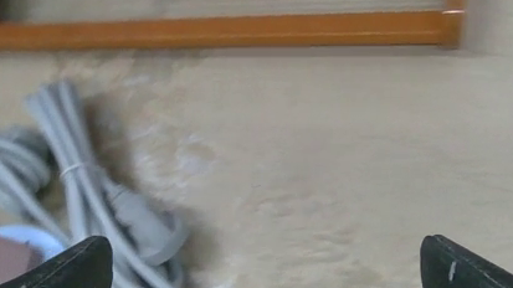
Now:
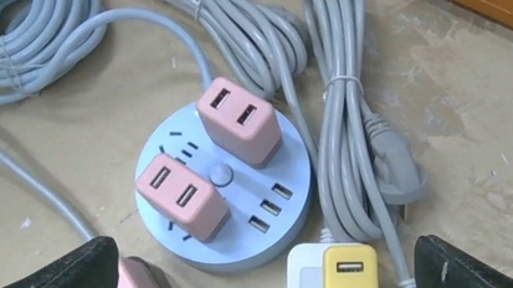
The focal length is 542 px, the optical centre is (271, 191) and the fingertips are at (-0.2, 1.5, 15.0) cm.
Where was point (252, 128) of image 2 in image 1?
out of view
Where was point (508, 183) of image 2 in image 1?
[272, 187]
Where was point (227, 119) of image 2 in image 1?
out of view
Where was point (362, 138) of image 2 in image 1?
[106, 216]
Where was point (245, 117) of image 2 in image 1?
out of view
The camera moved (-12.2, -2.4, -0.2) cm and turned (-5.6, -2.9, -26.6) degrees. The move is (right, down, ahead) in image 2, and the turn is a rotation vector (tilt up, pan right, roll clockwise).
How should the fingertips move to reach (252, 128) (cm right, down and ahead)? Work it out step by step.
Match in image 1: out of view, so can't triangulate
Depth ≈ 28.4 cm
Right of the camera = (x − centre x) × depth / focal length = (252 − 271) × 28.4 / 542 = -1.0 cm
Down from the camera = (y − centre y) × depth / focal length = (128 − 191) × 28.4 / 542 = -3.3 cm
Offset = (right, down, depth) − fingertips = (-1.0, -3.3, 28.4) − (-0.2, 1.5, 15.0) = (-0.8, -4.8, 13.4) cm
Between the fingers? no
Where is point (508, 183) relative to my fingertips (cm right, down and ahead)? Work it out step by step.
Match in image 1: (272, 187)
Lens distortion: small
Without the rotation = (272, 187) rotated by (5.6, 2.9, 26.6) degrees = (312, 143)
Parallax in x = 312 − 508 = -196 px
Pixels from centre = 312 − 271 = 41 px
Depth = (focal length × move right − pixels from centre × move ahead) / parallax = (542 × (-12.2) − 41 × (-0.2)) / (-196) = (-6612.4 − (-8.2)) / (-196) = -6604.2 / (-196) = 33.7 cm
Right of the camera ≈ 14.9 cm
Down from the camera ≈ -0.5 cm
Offset = (right, down, depth) − fingertips = (14.9, -0.5, 33.7) − (-0.2, 1.5, 15.0) = (15.1, -2.0, 18.7) cm
Between the fingers? no
